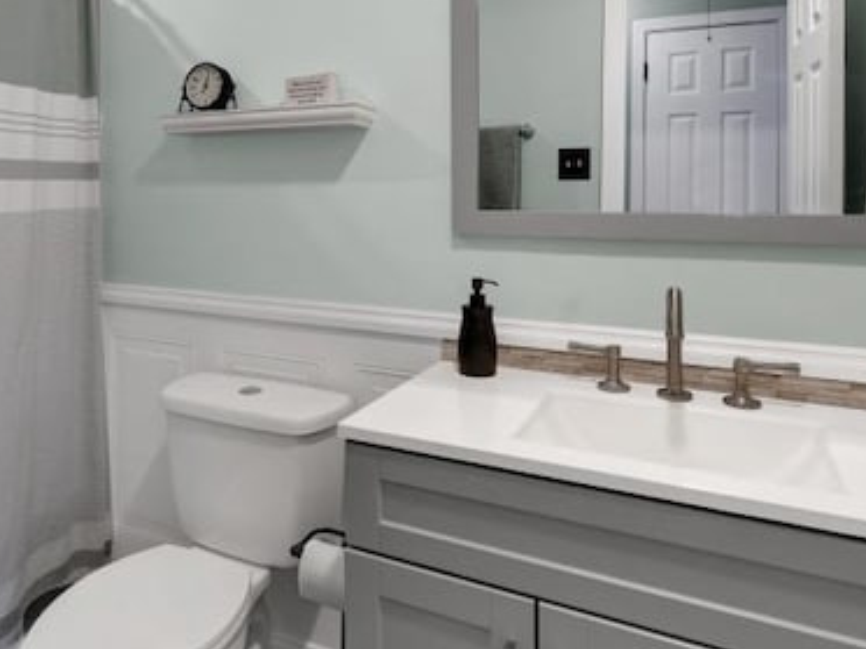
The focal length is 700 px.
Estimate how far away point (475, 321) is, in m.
1.471
